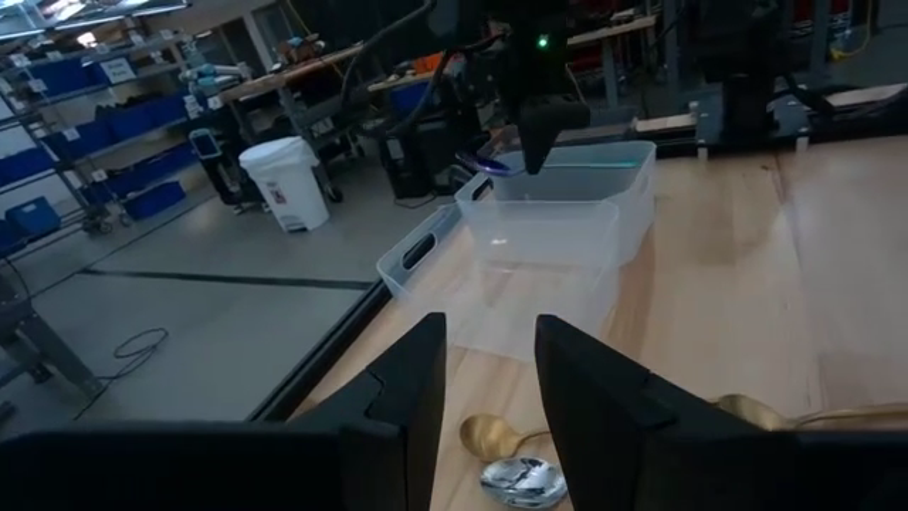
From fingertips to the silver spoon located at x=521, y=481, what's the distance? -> 20.0 centimeters
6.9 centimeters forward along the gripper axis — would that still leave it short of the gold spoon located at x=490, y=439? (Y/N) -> Y
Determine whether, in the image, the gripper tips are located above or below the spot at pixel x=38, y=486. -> above
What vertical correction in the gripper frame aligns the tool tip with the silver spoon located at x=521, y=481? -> down 16.2 centimeters
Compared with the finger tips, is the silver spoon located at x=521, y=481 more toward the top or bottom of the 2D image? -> bottom
